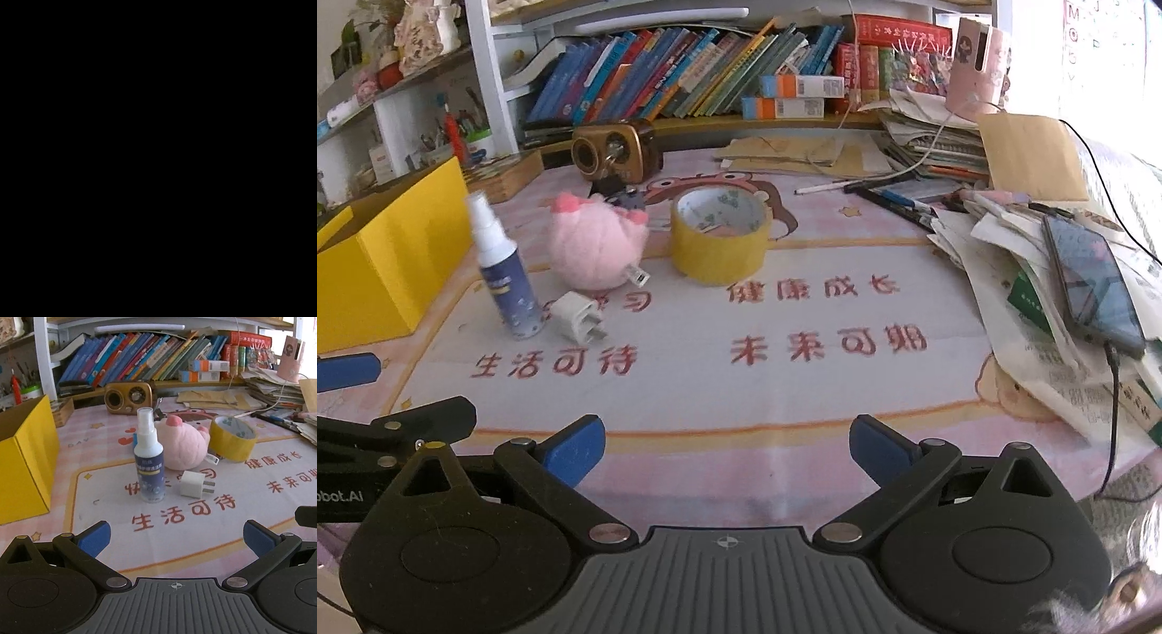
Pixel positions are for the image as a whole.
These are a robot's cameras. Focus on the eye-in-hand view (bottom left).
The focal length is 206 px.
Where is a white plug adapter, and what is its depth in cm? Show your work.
Position in the image: (196, 483)
Endpoints: (194, 497), (199, 472)
Apparent span = sqrt((199 - 194)**2 + (497 - 472)**2) = 25 px
Real span ~ 3.3 cm
Depth = focal length * real span / apparent span = 206 * 3.3 / 25 = 27.2 cm
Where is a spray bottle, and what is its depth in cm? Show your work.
Position in the image: (149, 458)
Endpoints: (134, 455), (163, 454)
Apparent span = sqrt((163 - 134)**2 + (455 - 454)**2) = 29 px
Real span ~ 3.2 cm
Depth = focal length * real span / apparent span = 206 * 3.2 / 29 = 22.7 cm
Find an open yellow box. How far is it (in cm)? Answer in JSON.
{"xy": [12, 458], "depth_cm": 17.4}
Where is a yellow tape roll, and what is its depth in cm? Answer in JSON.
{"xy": [231, 438], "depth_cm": 31.1}
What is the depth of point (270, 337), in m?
0.687
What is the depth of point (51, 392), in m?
0.531
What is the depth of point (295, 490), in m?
0.276
